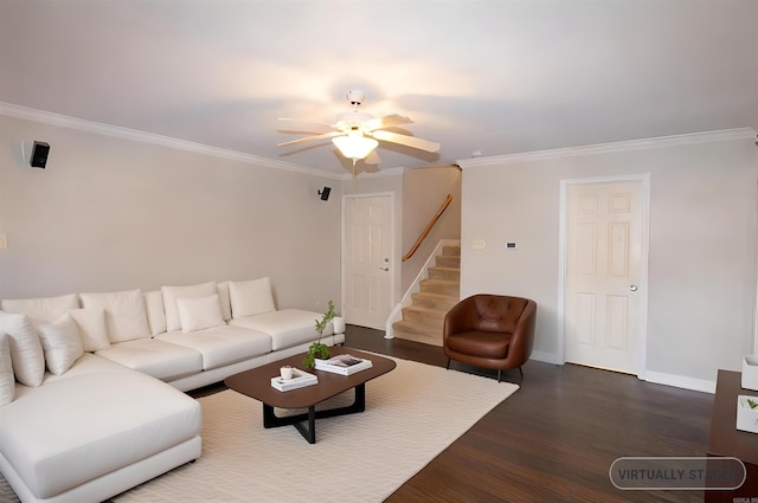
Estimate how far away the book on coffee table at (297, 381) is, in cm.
289.8
